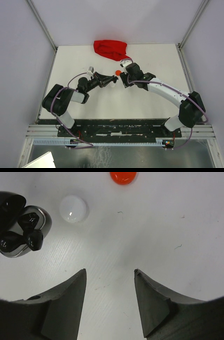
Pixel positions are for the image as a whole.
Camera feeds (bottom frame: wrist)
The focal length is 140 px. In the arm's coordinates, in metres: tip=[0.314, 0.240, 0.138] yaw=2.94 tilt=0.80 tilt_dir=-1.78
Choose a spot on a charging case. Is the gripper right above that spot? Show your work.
Charging case: pixel (14, 252)
Going straight down, the gripper lands at: (109, 259)
Gap right in the picture ≈ -0.076 m
Gap up in the picture ≈ 0.023 m
Picture right, in the arm's axes = (cos(yaw), sin(yaw)) = (cos(2.94), sin(2.94)) = (-0.980, 0.200)
Picture up, in the arm's axes = (-sin(yaw), cos(yaw)) = (-0.200, -0.980)
Move = gap right × picture right + gap up × picture up = -0.076 × (-0.980, 0.200) + 0.023 × (-0.200, -0.980) = (0.070, -0.038) m
Target = tip + move = (0.314, 0.240) + (0.070, -0.038) = (0.384, 0.202) m
Length of the move = √(0.070² + (-0.038)²) = 0.080 m
Lined up (within 0.02 m)? 0.080 ≥ 0.02, so no
